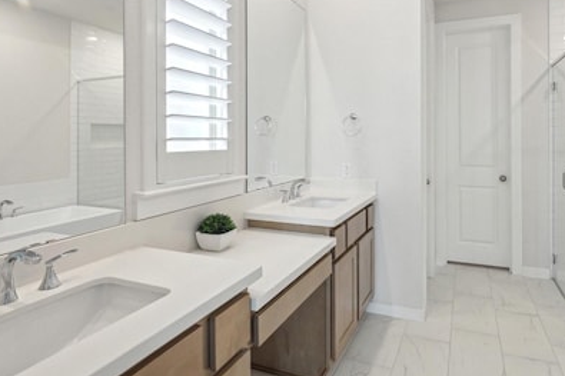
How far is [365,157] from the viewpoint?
2698mm

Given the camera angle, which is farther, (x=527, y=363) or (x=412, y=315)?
(x=412, y=315)

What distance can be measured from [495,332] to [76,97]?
108 inches

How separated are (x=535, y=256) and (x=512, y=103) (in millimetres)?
1455

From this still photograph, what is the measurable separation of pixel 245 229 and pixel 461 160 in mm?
2517

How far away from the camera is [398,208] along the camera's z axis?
2.63 meters

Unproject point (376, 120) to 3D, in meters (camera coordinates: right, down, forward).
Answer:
(0.72, -0.51, 2.63)

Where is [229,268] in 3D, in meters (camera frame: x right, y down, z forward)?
(-0.16, 0.25, 1.27)

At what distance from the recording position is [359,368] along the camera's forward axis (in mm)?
2166

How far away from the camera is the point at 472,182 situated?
3.53 metres

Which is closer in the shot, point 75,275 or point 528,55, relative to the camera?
point 75,275

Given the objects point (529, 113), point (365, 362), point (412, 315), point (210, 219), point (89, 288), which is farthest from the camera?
point (529, 113)

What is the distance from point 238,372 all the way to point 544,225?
327 cm

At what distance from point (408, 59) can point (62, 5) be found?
206 cm

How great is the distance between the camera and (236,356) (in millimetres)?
1222

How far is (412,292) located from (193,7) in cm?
231

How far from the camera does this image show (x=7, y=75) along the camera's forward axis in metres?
1.15

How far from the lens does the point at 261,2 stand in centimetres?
223

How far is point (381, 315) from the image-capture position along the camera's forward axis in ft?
9.09

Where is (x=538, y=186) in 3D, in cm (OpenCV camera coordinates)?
(241, -1, 321)

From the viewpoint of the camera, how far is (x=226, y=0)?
6.32 feet

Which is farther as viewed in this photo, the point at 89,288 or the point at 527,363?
the point at 527,363

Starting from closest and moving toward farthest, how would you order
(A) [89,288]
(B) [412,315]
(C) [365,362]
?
1. (A) [89,288]
2. (C) [365,362]
3. (B) [412,315]
